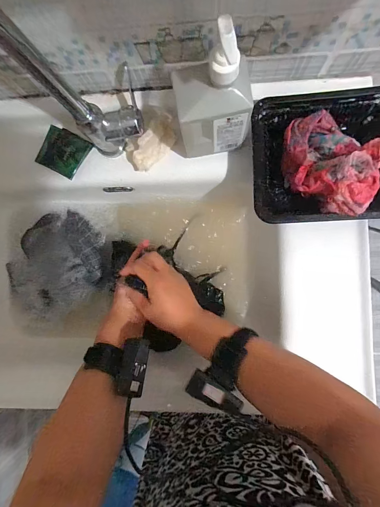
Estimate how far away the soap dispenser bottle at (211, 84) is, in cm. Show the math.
Edge pixels: (219, 16), (240, 145)
Actual size ≈ 15.6 cm
Size in pixels = √((240 - 219)² + (145 - 16)²) = 131 px
Focal length ≈ 270 px
Distance = focal length × actual size / size in pixels = 270 × 15.6 / 131 = 32.2 cm
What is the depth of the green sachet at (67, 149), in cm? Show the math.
Edge pixels: (43, 141), (83, 162)
Actual size ≈ 7.4 cm
Size in pixels = √((83 - 43)² + (162 - 141)²) = 45 px
Distance = focal length × actual size / size in pixels = 270 × 7.4 / 45 = 44.4 cm
